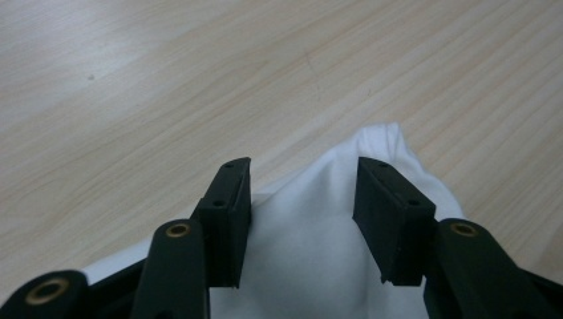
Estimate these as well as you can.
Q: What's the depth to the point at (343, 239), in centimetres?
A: 11.7 centimetres
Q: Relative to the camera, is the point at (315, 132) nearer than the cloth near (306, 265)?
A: no
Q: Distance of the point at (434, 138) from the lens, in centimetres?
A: 15.8 centimetres
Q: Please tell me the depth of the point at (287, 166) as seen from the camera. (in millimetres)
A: 152 millimetres
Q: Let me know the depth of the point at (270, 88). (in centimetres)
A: 17.1 centimetres
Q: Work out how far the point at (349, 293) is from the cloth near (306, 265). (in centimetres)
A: 1.9 centimetres
